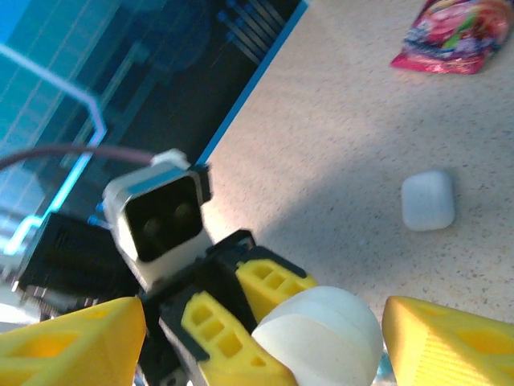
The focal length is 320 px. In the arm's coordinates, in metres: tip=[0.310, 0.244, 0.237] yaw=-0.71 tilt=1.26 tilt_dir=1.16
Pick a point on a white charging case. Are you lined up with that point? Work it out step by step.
White charging case: pixel (325, 334)
Going straight down, the gripper lands at: (316, 332)
Error right in the picture ≈ 0.002 m
Error up in the picture ≈ -0.001 m
Picture right, in the arm's axes = (cos(yaw), sin(yaw)) = (cos(-0.71), sin(-0.71)) = (0.758, -0.652)
Picture up, in the arm's axes = (-sin(yaw), cos(yaw)) = (0.652, 0.758)
Move = error right × picture right + error up × picture up = 0.002 × (0.758, -0.652) + (-0.001) × (0.652, 0.758) = (0.001, -0.002) m
Goal = tip + move = (0.310, 0.244) + (0.001, -0.002) = (0.311, 0.242) m
Distance to move = √(0.001² + (-0.002)²) = 0.002 m
Lined up (within 0.02 m)? 0.002 < 0.02, so yes
